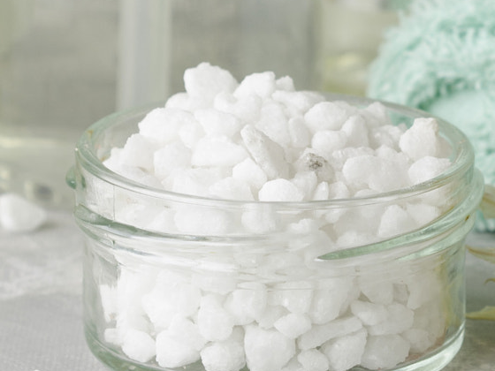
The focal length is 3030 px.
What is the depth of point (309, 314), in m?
0.58
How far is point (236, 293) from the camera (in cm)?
57.5
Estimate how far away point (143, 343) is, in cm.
58.6
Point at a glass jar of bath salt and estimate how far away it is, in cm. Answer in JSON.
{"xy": [273, 241], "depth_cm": 56.9}
